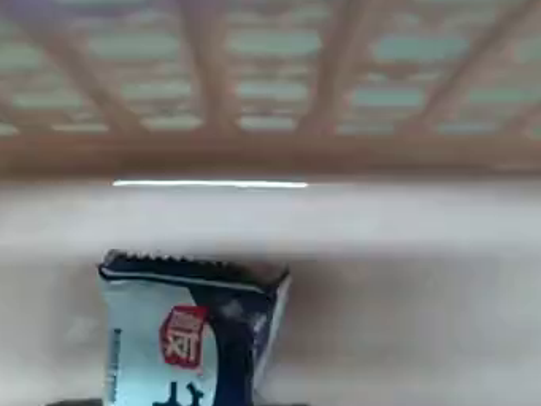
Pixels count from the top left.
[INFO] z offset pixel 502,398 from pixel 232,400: 2.6 cm
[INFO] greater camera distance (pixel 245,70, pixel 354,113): pixel 354,113
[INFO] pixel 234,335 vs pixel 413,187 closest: pixel 234,335
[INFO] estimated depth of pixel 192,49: 9.8 cm
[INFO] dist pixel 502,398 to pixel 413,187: 6.3 cm
